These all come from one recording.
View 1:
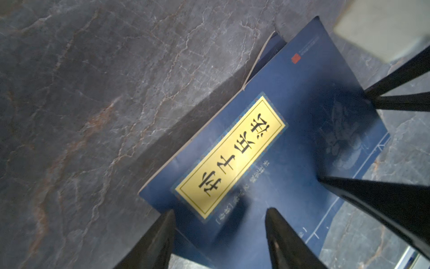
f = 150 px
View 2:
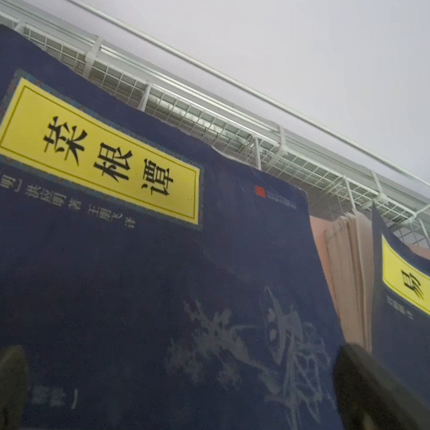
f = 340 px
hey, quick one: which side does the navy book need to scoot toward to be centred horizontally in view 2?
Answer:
Right.
